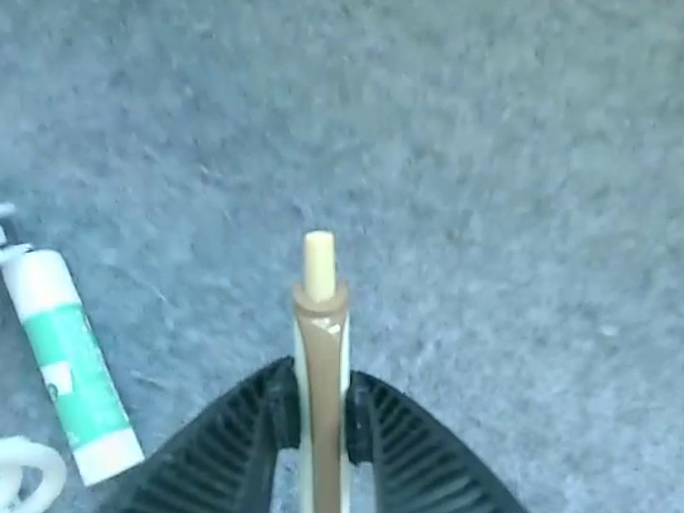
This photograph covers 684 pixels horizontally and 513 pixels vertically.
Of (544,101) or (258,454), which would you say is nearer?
(258,454)

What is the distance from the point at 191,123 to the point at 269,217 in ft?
0.17

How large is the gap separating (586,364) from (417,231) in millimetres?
74

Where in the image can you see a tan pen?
(320, 325)

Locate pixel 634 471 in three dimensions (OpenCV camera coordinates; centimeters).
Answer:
(9.7, 7.2, 18.5)

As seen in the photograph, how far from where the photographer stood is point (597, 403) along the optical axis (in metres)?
0.19

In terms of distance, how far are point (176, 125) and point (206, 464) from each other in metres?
0.16

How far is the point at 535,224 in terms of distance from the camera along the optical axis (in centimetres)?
20.4

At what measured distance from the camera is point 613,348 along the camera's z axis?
0.19 metres

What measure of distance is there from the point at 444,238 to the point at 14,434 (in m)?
0.17

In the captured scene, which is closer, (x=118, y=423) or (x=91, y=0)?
(x=118, y=423)

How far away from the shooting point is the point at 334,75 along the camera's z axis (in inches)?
8.79

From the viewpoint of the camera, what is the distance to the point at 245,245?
8.47 inches

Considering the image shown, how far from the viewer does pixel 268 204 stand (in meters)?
0.22

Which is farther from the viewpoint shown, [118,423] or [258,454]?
[118,423]

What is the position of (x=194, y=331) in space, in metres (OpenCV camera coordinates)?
(-0.055, 0.028, 0.211)

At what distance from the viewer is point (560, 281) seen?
0.655 feet

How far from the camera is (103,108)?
0.761ft
